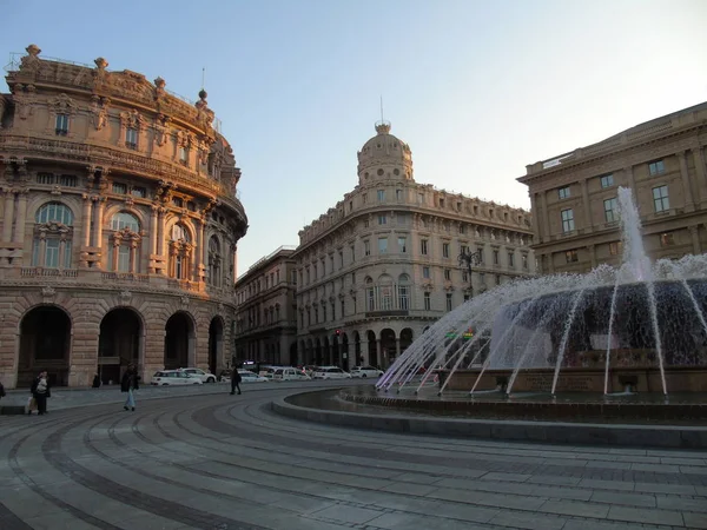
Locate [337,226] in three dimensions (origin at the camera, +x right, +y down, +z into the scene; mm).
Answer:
(-1943, -4677, 63500)

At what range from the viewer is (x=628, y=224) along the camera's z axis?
2708cm

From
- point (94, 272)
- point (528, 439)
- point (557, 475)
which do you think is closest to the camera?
point (557, 475)

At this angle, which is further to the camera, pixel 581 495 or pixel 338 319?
pixel 338 319

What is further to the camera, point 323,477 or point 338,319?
point 338,319

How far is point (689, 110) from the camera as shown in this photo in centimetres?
4225

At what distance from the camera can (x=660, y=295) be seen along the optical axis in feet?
49.3

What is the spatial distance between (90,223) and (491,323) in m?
28.9

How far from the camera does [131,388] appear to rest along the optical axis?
18.2 m

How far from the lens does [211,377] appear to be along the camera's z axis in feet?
128

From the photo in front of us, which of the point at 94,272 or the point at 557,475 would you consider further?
the point at 94,272

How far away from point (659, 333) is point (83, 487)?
1491 centimetres

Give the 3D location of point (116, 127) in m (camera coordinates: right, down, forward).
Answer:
(-17.55, -10.15, 38.44)

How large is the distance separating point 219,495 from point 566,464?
4.66m

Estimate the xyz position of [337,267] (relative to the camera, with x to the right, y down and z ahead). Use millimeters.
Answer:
(-1989, 368, 65000)

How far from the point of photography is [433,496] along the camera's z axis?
232 inches

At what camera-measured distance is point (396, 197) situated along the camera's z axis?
5888 centimetres

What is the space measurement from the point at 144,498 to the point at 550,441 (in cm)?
641

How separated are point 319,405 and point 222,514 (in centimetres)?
1009

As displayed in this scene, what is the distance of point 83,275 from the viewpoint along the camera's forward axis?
3481 cm

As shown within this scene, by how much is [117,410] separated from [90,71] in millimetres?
29673

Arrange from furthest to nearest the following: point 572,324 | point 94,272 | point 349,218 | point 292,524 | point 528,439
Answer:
point 349,218 → point 94,272 → point 572,324 → point 528,439 → point 292,524

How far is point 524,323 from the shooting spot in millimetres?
18453
